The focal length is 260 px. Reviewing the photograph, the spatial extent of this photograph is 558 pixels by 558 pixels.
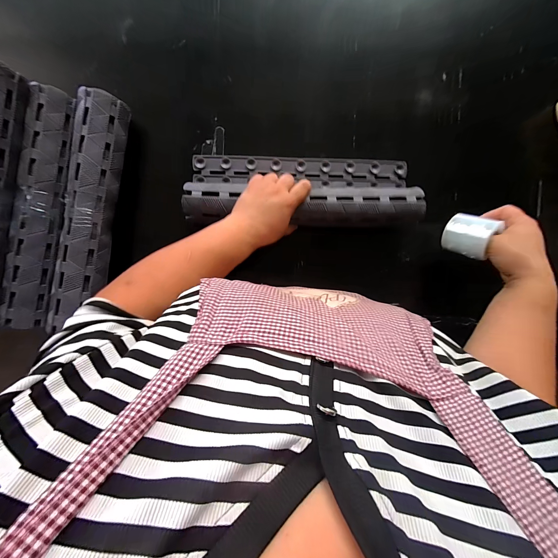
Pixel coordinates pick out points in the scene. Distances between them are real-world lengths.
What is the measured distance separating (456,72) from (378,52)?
0.156 metres

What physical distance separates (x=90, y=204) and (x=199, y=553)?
18.69 inches

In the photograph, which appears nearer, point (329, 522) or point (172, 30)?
point (329, 522)

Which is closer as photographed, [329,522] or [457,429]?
[329,522]

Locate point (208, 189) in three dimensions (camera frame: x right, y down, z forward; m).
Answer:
(-0.115, -0.145, 0.418)

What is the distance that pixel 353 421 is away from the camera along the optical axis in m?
0.181

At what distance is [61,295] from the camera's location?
0.422 m

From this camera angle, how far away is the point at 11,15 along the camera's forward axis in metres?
0.587

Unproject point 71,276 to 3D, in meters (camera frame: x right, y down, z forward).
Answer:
(-0.338, -0.004, 0.418)

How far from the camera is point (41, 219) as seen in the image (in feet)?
1.417

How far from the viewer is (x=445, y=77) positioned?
49.6cm

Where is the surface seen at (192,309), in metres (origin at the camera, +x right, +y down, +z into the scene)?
(-0.086, 0.030, 0.254)

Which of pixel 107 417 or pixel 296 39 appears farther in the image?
pixel 296 39

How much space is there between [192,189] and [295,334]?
0.311m

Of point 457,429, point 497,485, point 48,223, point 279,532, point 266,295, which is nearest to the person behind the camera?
point 279,532

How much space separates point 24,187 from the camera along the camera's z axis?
16.16 inches

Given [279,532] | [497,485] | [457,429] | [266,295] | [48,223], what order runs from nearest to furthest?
[279,532], [497,485], [457,429], [266,295], [48,223]

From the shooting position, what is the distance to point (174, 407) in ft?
0.562

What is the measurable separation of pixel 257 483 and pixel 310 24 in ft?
2.298

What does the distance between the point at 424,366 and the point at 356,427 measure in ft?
0.317

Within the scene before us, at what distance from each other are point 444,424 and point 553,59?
0.755 metres

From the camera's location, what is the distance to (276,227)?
1.307ft

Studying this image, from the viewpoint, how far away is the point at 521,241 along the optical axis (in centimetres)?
39.2
